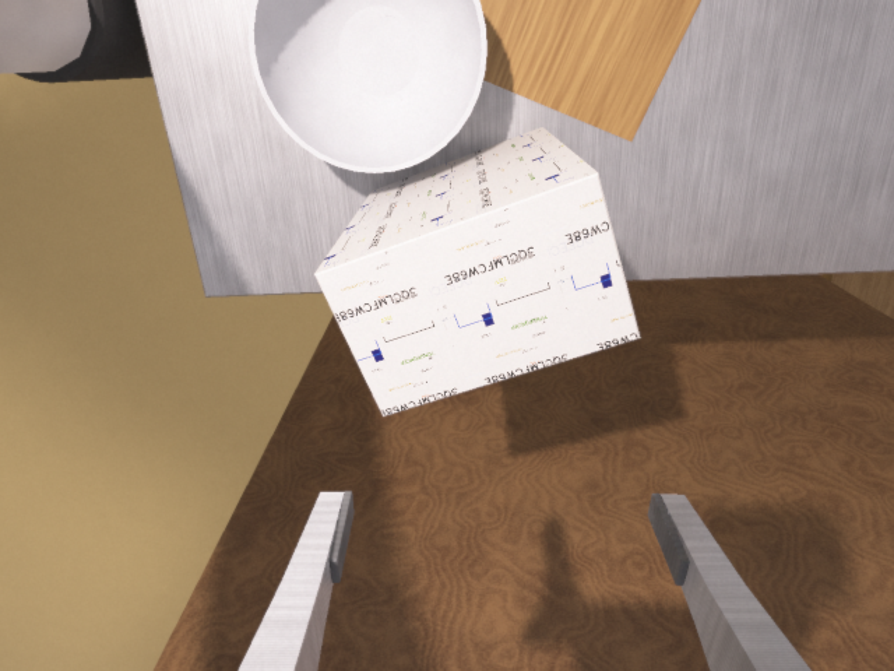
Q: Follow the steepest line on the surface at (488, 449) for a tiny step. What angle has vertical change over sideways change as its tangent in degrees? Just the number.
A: 90
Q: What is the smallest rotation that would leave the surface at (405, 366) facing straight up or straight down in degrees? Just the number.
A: 0
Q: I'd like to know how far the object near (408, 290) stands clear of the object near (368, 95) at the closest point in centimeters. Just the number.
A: 1.3
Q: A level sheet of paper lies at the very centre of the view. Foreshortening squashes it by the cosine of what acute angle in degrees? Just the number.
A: 25
